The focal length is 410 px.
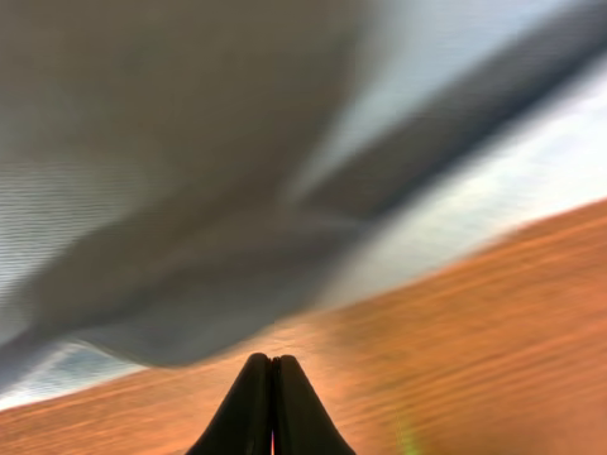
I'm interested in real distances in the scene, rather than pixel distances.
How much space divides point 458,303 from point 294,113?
88mm

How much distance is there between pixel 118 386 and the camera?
0.120 metres

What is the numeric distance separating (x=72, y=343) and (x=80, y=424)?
43mm

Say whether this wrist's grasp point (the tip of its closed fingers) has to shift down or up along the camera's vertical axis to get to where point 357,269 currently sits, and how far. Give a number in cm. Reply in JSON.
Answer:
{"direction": "up", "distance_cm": 2.3}

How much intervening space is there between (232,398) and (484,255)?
0.281 feet

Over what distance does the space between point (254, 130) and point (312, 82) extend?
0.047 feet

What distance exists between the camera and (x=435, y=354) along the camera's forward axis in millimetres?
151

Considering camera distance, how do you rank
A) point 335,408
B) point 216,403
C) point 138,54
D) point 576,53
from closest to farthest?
1. point 138,54
2. point 576,53
3. point 216,403
4. point 335,408

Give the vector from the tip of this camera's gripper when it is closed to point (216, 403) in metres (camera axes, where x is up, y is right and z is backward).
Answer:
(-0.026, -0.022, -0.044)

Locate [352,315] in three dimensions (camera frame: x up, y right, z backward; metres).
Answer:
(-0.026, 0.014, -0.125)

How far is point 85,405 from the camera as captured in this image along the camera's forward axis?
12.3 cm

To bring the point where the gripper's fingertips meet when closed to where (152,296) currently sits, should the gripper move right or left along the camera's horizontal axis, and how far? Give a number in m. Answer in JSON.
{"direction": "left", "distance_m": 0.030}

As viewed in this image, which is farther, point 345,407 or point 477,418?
point 477,418

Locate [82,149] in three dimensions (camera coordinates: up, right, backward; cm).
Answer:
(1.5, -4.1, -7.4)

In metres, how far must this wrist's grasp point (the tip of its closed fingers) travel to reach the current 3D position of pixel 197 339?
0.031

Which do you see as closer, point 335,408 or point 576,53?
point 576,53

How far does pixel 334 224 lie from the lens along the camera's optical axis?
3.96 inches

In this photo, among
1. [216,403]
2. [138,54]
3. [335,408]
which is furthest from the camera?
[335,408]

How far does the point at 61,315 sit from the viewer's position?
9.7 centimetres

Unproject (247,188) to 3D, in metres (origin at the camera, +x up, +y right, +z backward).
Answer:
(0.008, -0.012, -0.088)

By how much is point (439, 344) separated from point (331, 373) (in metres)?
0.039

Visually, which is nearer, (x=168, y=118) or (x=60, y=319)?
(x=168, y=118)

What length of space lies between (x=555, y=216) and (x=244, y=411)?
10.1 centimetres

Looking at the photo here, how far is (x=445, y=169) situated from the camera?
3.87 inches

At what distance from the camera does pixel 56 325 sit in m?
0.099

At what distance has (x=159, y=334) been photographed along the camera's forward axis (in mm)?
110

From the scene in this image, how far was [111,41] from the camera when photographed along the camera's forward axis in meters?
0.064
